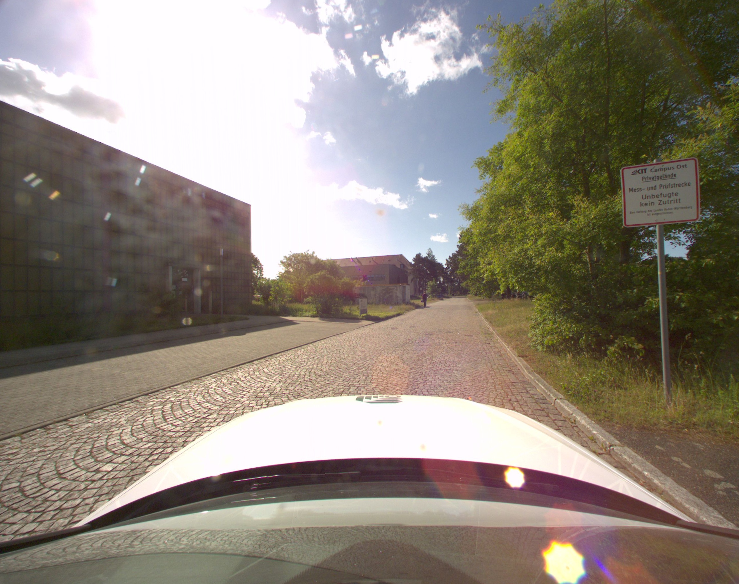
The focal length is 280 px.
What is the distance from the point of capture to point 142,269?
17.8 meters

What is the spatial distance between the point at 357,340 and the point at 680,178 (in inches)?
304

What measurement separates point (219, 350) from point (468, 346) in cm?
686

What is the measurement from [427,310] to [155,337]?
2057cm

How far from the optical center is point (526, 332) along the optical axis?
27.0 ft

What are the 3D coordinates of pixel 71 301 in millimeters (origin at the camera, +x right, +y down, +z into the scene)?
(-15958, 572, 14571)

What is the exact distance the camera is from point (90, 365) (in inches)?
233

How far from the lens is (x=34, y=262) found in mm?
13342

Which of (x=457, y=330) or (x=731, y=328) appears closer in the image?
(x=731, y=328)

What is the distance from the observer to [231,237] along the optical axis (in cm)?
2477

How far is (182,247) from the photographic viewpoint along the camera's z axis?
66.9ft

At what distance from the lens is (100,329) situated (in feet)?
32.9

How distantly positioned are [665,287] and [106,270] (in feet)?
76.8

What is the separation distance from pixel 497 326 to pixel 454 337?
337cm

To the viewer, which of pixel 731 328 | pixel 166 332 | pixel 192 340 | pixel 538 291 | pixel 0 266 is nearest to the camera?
pixel 731 328

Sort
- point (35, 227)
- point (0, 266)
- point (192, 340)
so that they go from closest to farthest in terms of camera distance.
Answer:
point (192, 340), point (0, 266), point (35, 227)

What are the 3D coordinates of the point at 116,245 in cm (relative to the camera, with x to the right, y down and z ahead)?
(-1542, -263, 1653)

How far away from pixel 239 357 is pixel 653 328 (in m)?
8.44

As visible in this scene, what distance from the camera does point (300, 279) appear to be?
33.0 meters

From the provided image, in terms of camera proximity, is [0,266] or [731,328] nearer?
[731,328]

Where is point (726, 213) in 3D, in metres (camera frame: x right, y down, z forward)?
(5.72, -1.23, 4.49)

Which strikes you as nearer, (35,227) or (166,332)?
(166,332)

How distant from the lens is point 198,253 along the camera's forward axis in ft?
70.9
